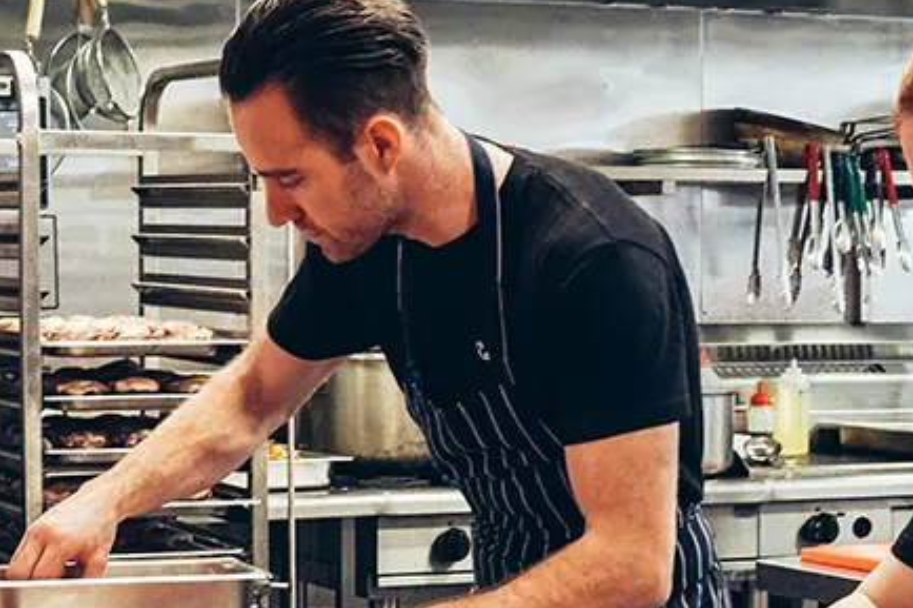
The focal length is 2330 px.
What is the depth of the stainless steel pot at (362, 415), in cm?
545.3
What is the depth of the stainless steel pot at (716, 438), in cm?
564.8
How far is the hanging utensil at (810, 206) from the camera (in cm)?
645.7
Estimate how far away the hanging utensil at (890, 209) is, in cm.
641.0
